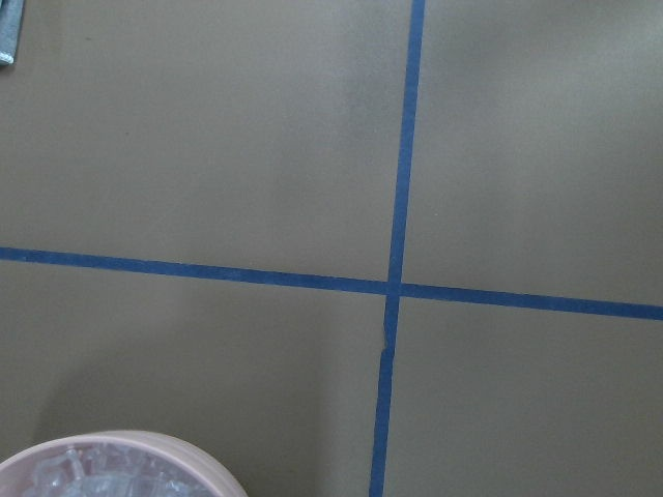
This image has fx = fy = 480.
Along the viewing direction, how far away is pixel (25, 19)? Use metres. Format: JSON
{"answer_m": 0.393}

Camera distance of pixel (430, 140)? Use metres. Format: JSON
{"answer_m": 0.363}

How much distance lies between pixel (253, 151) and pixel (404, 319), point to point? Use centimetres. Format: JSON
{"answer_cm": 17.2}

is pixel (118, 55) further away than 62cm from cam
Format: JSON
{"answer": false}

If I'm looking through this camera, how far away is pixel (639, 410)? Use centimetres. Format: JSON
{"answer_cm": 33.9}

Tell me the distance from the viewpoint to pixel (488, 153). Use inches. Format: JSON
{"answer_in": 14.2}

